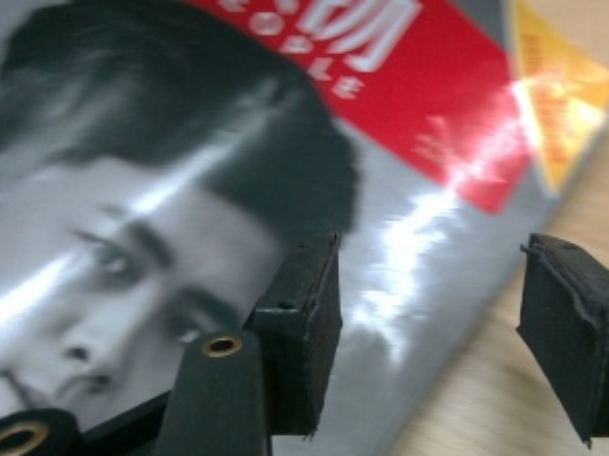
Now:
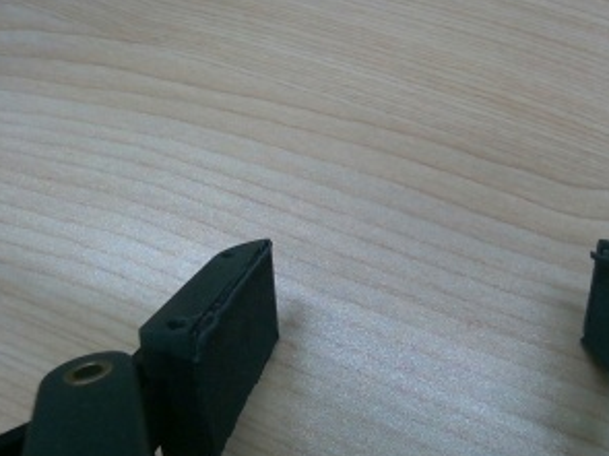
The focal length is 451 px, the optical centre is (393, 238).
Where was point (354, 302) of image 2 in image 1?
[478, 379]
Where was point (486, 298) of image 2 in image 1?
hidden
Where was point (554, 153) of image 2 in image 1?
out of view
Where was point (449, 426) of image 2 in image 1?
out of view
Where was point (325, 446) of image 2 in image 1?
out of view
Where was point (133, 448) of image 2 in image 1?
on the gripper
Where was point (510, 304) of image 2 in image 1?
out of view
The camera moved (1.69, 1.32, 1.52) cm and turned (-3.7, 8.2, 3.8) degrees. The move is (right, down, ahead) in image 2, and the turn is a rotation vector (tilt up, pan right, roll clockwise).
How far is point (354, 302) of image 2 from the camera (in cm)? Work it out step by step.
In image 1: (478, 379)
Lens distortion: small
Without the rotation = (478, 379) rotated by (3.7, -8.2, -3.8) degrees = (419, 342)
Shift in x = 419 - 354 = 65 px
Pixels from centre = 419 - 393 = 26 px
Depth = (focal length · move right - pixels from centre · move ahead) / shift = (451 · 1.69 - 26 · 1.52) / 65 = (762.19 - 39.52) / 65 = 722.67 / 65 = 11.1 cm
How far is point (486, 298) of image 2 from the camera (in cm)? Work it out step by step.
In image 1: hidden, so can't triangulate
Depth by eye ≈ 10.9 cm
